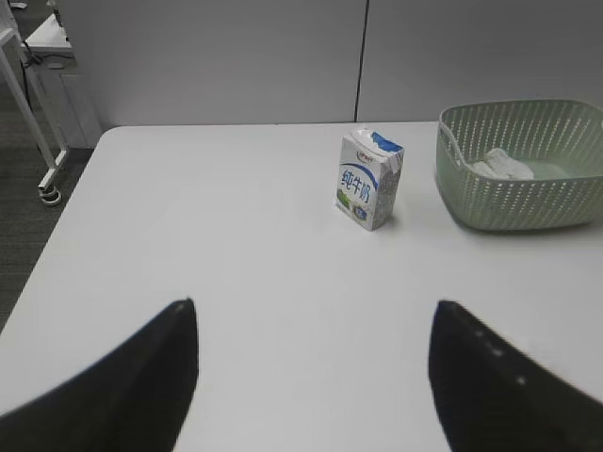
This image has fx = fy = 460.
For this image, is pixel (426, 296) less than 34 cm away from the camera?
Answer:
no
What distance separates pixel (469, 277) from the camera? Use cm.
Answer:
50.5 cm
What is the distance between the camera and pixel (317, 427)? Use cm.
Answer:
39.0 cm
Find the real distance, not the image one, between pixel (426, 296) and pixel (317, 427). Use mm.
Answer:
177 mm
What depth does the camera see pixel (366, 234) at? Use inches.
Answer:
21.6 in
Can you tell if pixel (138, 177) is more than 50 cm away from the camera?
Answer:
yes
